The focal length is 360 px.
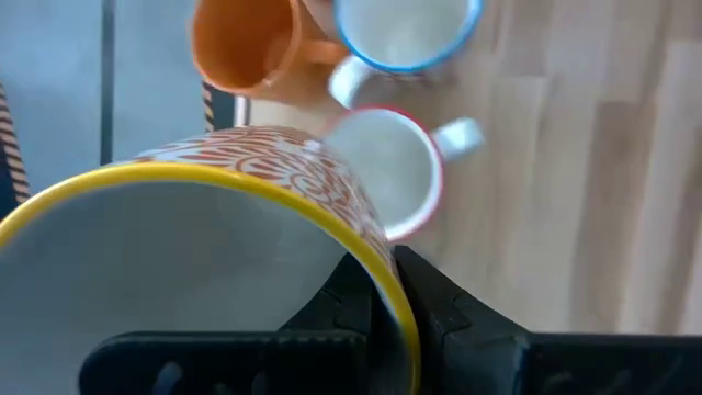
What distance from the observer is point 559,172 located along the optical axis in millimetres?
316

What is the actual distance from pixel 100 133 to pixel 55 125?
28.5 centimetres

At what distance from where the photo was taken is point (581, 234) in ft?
1.033

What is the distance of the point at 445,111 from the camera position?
0.341 meters

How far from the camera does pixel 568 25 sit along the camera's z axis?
30.6cm

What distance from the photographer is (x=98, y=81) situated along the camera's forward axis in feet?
5.100

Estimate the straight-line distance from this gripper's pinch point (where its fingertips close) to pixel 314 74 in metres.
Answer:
0.209

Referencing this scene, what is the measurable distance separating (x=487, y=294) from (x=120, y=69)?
175.5 centimetres

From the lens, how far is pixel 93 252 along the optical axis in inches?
3.87

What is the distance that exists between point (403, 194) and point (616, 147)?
22.0 cm

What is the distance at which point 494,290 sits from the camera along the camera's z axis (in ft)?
1.118

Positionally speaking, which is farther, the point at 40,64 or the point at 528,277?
the point at 40,64

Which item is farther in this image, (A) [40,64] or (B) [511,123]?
(A) [40,64]

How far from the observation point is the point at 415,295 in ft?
0.244

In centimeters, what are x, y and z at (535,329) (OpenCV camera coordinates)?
(17.3, 12.3, 33.5)

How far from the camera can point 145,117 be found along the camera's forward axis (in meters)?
1.488

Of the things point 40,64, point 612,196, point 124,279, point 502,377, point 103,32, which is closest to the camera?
point 502,377

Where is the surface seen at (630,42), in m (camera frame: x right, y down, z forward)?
(0.231, -0.132, 0.294)

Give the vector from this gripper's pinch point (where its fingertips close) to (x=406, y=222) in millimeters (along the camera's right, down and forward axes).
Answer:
(21, -6, 102)

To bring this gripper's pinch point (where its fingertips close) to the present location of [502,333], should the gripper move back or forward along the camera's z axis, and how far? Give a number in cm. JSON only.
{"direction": "back", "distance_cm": 5.2}

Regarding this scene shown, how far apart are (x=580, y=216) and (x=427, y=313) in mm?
311

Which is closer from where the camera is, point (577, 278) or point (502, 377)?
point (502, 377)

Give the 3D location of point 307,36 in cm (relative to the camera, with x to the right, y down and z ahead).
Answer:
(-3.1, -11.2, 24.2)

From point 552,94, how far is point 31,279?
1.183 feet

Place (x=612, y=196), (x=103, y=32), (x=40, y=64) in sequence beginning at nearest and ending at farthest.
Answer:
1. (x=612, y=196)
2. (x=103, y=32)
3. (x=40, y=64)

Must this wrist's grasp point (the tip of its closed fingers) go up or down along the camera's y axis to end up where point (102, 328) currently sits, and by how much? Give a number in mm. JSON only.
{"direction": "down", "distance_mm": 20}

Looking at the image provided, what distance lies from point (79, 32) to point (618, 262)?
2.084 m
